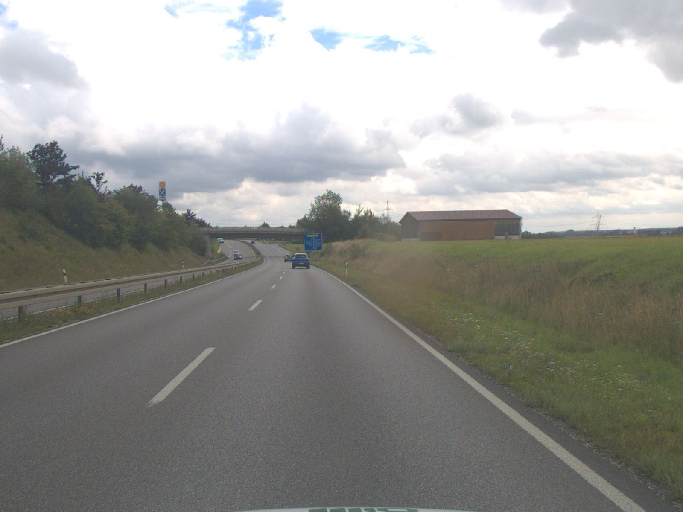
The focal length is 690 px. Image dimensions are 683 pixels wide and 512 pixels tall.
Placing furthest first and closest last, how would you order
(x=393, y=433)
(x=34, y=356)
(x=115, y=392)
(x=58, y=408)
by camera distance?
1. (x=34, y=356)
2. (x=115, y=392)
3. (x=58, y=408)
4. (x=393, y=433)

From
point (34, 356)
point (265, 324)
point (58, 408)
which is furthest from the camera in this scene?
point (265, 324)

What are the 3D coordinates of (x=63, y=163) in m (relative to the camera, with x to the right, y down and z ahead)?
(-30.43, -9.62, 74.76)

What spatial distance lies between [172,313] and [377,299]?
823cm

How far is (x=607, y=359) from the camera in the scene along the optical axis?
1116 cm

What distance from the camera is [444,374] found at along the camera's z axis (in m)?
8.87

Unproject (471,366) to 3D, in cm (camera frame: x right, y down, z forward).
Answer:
(178, 145, 953)

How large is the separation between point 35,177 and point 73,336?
59712 mm

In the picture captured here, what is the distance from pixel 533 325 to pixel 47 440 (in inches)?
492

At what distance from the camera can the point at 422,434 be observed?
19.5ft

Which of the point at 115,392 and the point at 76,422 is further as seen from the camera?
the point at 115,392

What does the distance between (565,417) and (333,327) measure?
8.15m

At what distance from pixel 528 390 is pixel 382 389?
165cm

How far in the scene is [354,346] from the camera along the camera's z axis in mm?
11587

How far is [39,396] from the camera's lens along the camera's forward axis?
734 centimetres

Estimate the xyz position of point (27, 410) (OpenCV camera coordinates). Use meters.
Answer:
(-3.14, 1.47, 6.84)

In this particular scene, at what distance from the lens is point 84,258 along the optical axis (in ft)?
210

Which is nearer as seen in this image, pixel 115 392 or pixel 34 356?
pixel 115 392

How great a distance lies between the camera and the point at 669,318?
1246 centimetres

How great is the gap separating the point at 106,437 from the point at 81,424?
24.0 inches

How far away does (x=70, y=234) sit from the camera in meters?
72.6

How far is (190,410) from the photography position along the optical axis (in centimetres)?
672

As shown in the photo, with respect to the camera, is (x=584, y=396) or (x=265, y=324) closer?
(x=584, y=396)
